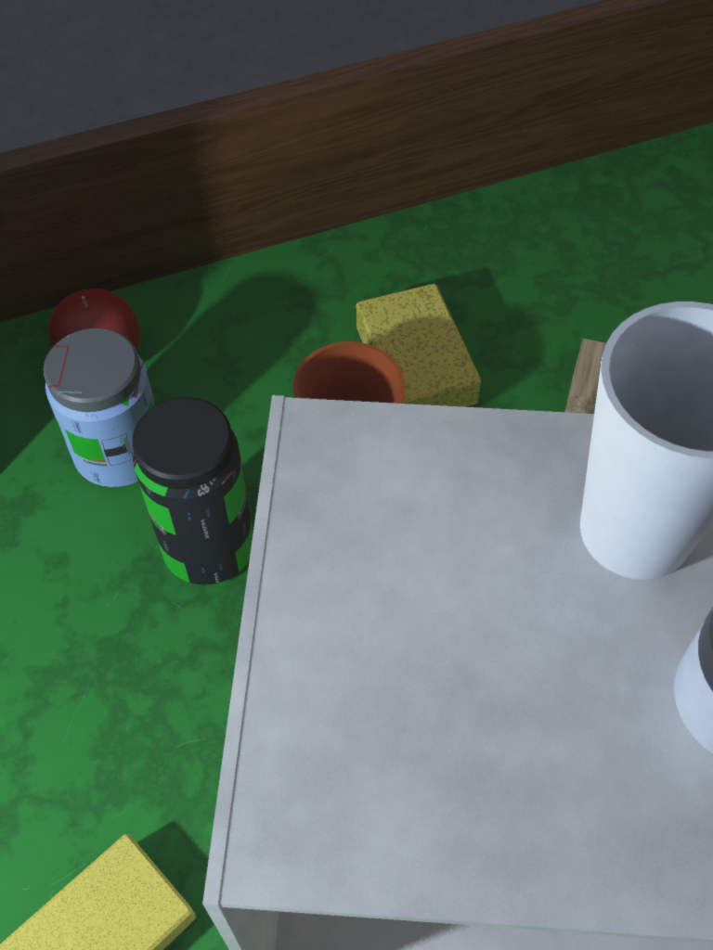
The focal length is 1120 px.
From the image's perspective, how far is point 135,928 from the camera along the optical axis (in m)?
0.654

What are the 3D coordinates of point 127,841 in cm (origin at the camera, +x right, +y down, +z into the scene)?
(-13.9, 22.2, 68.0)

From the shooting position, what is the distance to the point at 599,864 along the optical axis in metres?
0.430

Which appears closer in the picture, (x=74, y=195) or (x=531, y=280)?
(x=74, y=195)

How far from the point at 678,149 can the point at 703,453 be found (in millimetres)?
731

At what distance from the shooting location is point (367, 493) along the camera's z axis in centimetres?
51.9

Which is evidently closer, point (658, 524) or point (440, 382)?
point (658, 524)

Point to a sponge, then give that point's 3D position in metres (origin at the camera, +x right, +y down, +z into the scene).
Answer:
(421, 346), at (0.051, -0.100, 0.870)

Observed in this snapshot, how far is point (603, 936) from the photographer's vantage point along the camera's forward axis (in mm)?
671

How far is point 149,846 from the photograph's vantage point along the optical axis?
706 mm

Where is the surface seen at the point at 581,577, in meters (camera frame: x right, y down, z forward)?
(0.099, 0.045, 0.495)

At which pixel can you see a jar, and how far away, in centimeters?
(98, 402), 75.6 centimeters

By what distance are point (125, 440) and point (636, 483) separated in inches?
18.13

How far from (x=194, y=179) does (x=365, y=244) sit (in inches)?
6.58

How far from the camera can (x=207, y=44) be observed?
228.2 centimetres

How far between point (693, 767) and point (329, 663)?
0.501 ft

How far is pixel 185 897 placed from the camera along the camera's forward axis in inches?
27.14

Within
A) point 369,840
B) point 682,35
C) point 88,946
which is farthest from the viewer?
point 682,35

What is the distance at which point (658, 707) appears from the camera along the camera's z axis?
0.463m
